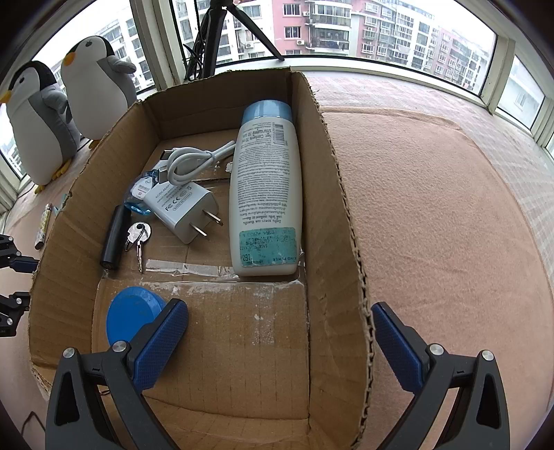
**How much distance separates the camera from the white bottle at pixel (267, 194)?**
It's roughly 10.4 cm from the lens.

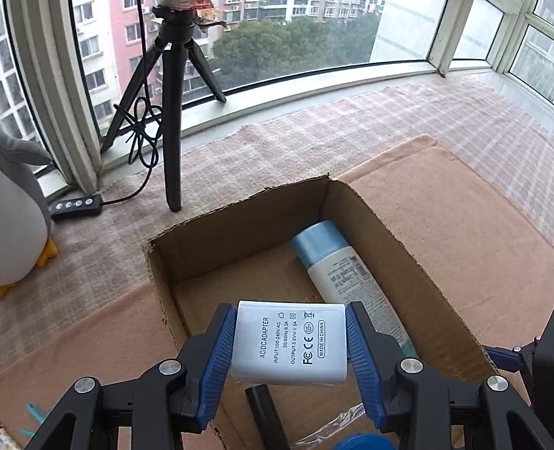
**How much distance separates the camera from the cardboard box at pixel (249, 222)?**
It's roughly 22.0 cm from the lens.

